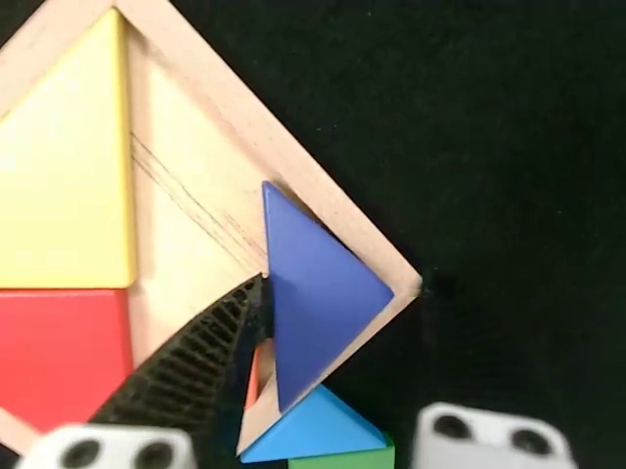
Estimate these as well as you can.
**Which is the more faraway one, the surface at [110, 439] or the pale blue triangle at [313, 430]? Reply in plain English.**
The pale blue triangle at [313, 430] is farther.

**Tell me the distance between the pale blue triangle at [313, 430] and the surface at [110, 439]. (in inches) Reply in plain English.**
Approximately 3.4 inches.

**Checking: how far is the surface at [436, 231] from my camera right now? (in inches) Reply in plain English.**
Depth: 5.5 inches.

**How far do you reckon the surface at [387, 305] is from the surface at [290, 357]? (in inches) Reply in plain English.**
About 1.4 inches apart.

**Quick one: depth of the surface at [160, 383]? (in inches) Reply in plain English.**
Close to 3.5 inches.

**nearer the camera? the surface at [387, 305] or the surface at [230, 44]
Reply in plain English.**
The surface at [230, 44].

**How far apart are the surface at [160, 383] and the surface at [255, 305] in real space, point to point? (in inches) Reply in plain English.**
They're about 1.3 inches apart.

